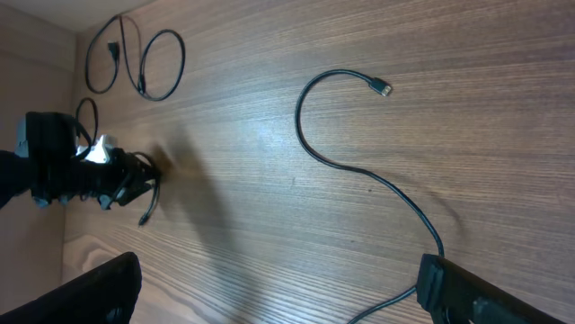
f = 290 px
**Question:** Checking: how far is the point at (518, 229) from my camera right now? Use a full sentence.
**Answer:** The camera sees the point at (518, 229) at a depth of 302 mm.

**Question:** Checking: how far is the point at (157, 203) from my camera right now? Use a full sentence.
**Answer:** The camera sees the point at (157, 203) at a depth of 603 mm.

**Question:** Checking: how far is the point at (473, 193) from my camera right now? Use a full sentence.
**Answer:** The camera sees the point at (473, 193) at a depth of 324 mm.

